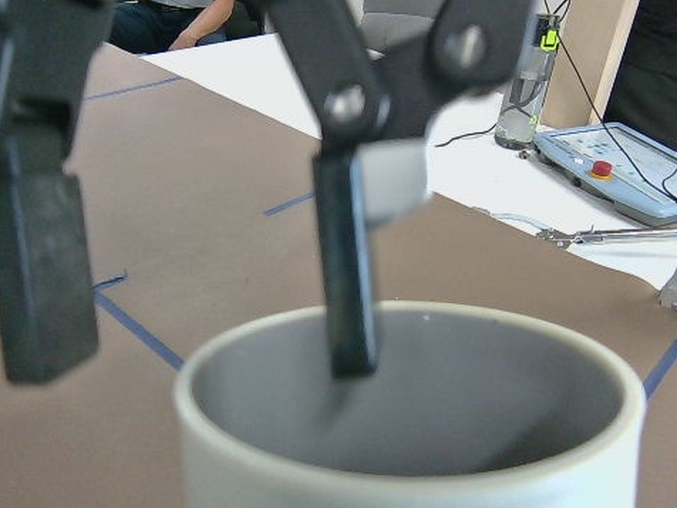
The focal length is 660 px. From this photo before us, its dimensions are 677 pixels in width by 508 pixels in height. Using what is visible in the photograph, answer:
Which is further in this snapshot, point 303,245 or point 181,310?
point 303,245

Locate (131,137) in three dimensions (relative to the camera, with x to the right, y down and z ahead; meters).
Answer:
(-0.266, -0.150, 0.840)

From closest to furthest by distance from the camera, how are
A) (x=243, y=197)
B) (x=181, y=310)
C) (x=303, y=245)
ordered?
(x=181, y=310) → (x=303, y=245) → (x=243, y=197)

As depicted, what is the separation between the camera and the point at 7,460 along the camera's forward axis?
42.4cm

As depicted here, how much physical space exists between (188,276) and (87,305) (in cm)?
48.4

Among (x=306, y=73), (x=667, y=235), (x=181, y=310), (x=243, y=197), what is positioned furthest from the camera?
(x=667, y=235)

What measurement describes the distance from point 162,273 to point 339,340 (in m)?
0.51

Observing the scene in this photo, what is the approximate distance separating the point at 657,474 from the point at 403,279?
26.4cm

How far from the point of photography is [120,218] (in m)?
0.68

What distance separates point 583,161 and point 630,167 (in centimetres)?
7.9

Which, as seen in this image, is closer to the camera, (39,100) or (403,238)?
(39,100)

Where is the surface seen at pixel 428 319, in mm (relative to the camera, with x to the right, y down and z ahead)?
(20, 15, 149)

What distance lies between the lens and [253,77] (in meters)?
1.36

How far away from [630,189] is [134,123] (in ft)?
2.41

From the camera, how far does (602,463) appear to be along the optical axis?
0.11 m

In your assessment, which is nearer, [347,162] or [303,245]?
[347,162]

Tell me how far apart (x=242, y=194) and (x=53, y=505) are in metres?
0.41

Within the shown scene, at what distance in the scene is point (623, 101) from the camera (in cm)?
143.1

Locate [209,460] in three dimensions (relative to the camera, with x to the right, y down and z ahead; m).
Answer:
(-0.021, 0.034, 0.109)

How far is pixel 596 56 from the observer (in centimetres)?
118.1

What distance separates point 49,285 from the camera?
0.400 ft

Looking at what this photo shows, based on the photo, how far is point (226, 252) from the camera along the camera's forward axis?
64.4cm

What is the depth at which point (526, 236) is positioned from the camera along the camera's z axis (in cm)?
71.4
